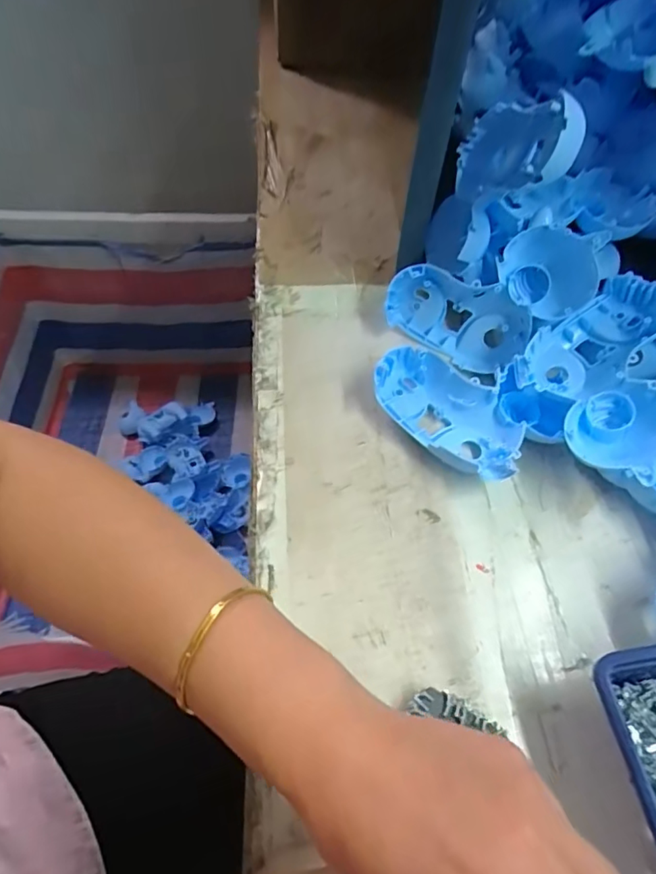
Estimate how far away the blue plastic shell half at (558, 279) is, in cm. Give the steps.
Edges: (497, 269), (619, 269)
True span ≈ 9.2 cm
Apparent span = 619 - 497 = 122 px
Focal length ≈ 530 px
Depth = focal length × true span / apparent span = 530 × 9.2 / 122 = 40.0 cm
